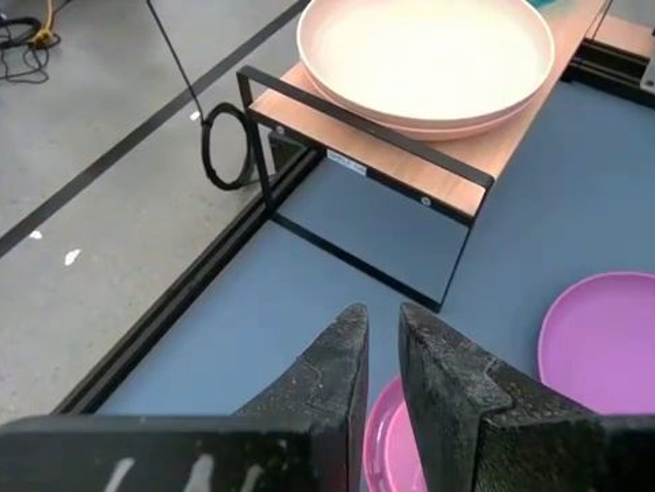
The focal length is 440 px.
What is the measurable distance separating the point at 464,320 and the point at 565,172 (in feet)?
0.737

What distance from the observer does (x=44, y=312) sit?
4.370ft

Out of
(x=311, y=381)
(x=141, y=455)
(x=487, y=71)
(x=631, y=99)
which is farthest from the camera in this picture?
(x=631, y=99)

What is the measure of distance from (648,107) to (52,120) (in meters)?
1.944

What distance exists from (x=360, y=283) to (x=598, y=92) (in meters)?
0.414

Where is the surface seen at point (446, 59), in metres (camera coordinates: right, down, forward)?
(0.099, -0.154, 0.361)

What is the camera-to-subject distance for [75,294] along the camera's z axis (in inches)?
53.43

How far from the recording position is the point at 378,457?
1.116ft

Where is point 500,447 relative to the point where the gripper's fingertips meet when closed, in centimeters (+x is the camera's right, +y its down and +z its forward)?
(0.6, 0.5, -5.6)

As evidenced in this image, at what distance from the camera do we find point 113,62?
193.4 cm

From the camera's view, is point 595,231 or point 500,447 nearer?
point 500,447

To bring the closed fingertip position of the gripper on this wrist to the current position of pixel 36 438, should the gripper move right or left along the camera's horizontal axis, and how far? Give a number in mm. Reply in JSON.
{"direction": "left", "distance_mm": 39}

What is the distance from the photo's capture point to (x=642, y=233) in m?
0.440

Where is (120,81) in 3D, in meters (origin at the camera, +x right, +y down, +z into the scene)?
(-0.853, -0.680, 1.866)

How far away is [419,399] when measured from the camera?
0.291 ft

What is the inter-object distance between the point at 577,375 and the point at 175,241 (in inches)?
50.71

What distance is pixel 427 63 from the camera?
0.360 m

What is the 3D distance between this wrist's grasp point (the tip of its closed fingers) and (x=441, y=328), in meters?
0.023

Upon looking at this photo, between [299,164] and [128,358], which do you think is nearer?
[128,358]

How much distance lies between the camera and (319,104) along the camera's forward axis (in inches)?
12.09

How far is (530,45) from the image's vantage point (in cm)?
34.6

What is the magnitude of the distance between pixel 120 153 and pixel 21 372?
803 mm

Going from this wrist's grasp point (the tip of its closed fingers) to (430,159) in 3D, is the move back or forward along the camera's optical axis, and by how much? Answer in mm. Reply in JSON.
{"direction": "forward", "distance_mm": 166}

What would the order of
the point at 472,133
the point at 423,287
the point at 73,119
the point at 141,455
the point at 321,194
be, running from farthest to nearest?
the point at 73,119, the point at 321,194, the point at 423,287, the point at 472,133, the point at 141,455

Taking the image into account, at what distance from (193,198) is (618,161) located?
130.1 centimetres

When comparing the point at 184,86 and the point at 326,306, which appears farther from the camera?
the point at 184,86

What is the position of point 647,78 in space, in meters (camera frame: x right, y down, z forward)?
(0.402, -0.210, 0.533)
